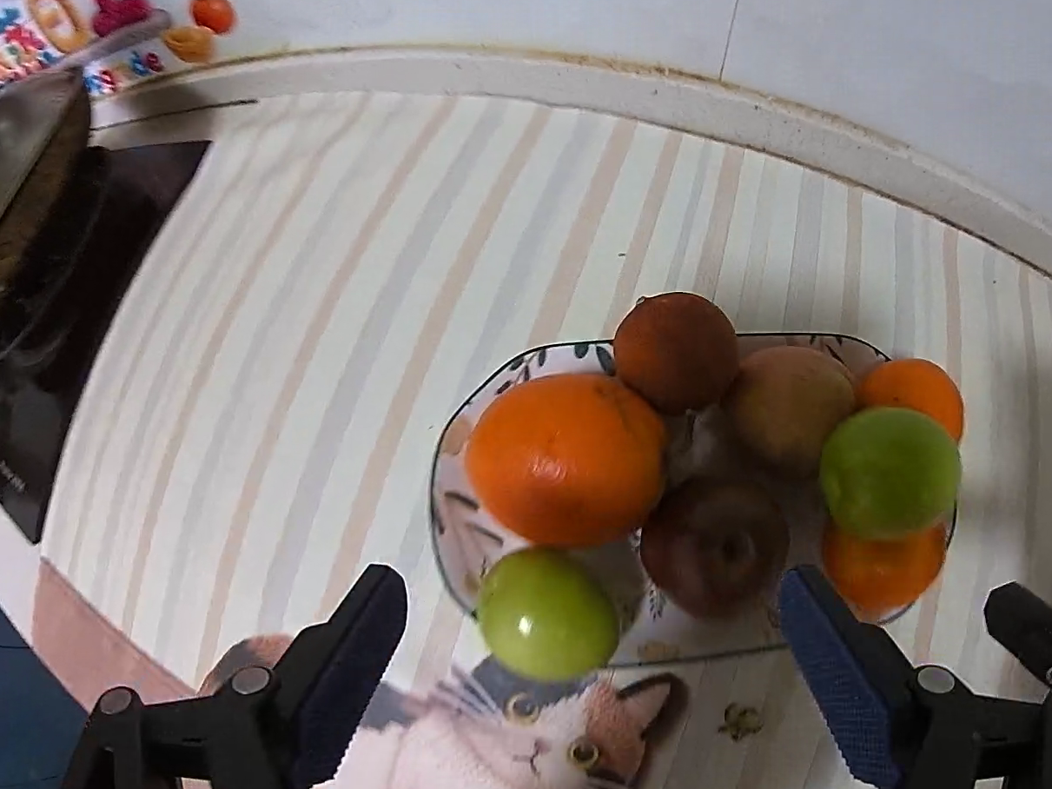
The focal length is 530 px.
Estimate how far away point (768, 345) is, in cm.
26.2
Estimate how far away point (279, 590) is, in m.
0.255
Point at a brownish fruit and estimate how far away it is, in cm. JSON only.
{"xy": [674, 348], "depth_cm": 21.9}
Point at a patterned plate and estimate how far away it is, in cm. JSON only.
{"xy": [472, 540], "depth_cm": 24.8}
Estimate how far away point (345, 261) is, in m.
0.314
